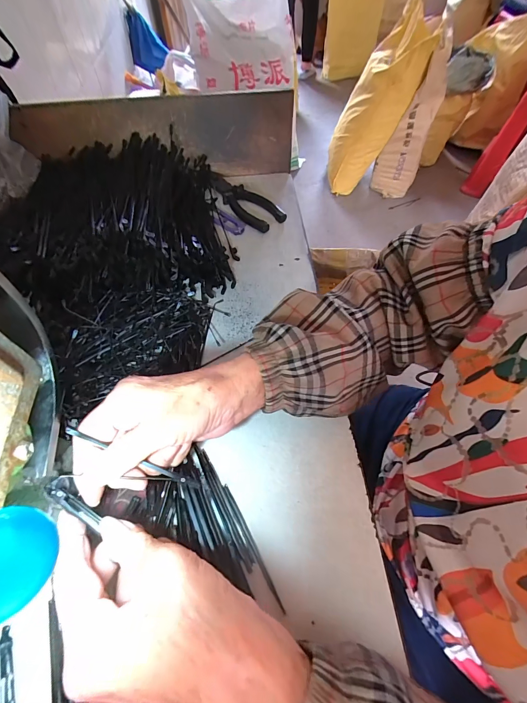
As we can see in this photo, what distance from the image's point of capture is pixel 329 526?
0.258m

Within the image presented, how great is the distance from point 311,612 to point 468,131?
2640 mm

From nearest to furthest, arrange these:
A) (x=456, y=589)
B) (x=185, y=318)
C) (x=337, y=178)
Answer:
(x=456, y=589) < (x=185, y=318) < (x=337, y=178)

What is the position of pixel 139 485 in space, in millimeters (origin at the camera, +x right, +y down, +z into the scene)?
(-87, 94, 226)

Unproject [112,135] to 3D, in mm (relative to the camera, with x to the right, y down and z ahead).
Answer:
(-225, -321, 480)

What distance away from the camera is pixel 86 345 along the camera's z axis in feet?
1.094

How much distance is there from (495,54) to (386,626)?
8.815ft

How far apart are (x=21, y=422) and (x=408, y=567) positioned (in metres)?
0.346

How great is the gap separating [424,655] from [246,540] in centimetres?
25.4

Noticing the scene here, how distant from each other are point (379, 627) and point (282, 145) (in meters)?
0.598

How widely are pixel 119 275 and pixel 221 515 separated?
0.287 m

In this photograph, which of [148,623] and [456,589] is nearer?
[148,623]

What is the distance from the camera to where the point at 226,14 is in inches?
69.30

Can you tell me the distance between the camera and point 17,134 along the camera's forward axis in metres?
0.482

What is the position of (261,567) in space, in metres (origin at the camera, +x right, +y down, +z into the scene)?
(-0.002, 0.164, 0.244)

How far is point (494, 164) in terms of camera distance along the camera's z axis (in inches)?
66.49

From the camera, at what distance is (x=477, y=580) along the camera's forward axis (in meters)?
0.241

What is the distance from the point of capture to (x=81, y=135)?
0.472 m

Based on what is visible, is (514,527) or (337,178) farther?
(337,178)

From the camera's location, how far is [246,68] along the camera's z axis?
5.568ft

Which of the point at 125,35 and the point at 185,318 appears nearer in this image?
the point at 185,318

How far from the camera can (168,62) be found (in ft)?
5.988

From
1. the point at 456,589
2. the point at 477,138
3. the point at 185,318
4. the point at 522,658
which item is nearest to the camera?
the point at 522,658
